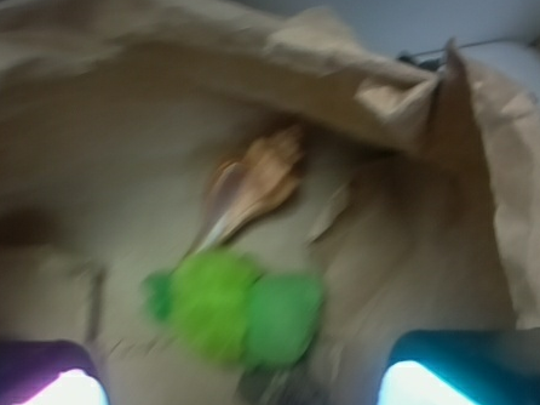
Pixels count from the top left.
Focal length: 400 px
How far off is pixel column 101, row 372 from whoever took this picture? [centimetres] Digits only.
16.5
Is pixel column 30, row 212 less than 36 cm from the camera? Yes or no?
yes
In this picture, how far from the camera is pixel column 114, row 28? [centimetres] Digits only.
11.0
